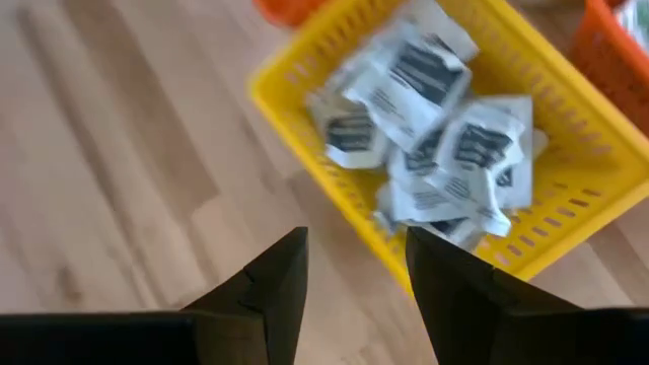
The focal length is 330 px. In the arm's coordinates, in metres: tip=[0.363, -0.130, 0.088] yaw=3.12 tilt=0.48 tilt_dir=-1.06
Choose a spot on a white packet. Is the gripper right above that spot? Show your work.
White packet: pixel (479, 150)
Going straight down, the gripper lands at: (378, 224)
Error right in the image ≈ 0.047 m
Error up in the image ≈ 0.035 m
Image right, in the arm's axes = (cos(yaw), sin(yaw)) = (cos(3.12), sin(3.12)) = (-1.000, 0.022)
Image up, in the arm's axes = (-sin(yaw), cos(yaw)) = (-0.022, -1.000)
Move = error right * image right + error up * image up = 0.047 * (-1.000, 0.022) + 0.035 * (-0.022, -1.000) = (-0.048, -0.034) m
New position = tip + move = (0.363, -0.130) + (-0.048, -0.034) = (0.315, -0.164) m
Length of the move = sqrt((-0.048)^2 + (-0.034)^2) = 0.059 m
Lined up (within 0.02 m)? 0.059 >= 0.02, so no
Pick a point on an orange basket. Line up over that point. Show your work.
Orange basket: pixel (609, 57)
Going straight down, the gripper lands at: (378, 224)
Error right in the image ≈ 0.101 m
Error up in the image ≈ 0.075 m
Image right, in the arm's axes = (cos(yaw), sin(yaw)) = (cos(3.12), sin(3.12)) = (-1.000, 0.022)
Image up, in the arm's axes = (-sin(yaw), cos(yaw)) = (-0.022, -1.000)
Move = error right * image right + error up * image up = 0.101 * (-1.000, 0.022) + 0.075 * (-0.022, -1.000) = (-0.103, -0.073) m
New position = tip + move = (0.363, -0.130) + (-0.103, -0.073) = (0.260, -0.203) m
Length of the move = sqrt((-0.103)^2 + (-0.073)^2) = 0.126 m
Lined up to begin with (within 0.02 m)? 0.126 >= 0.02, so no
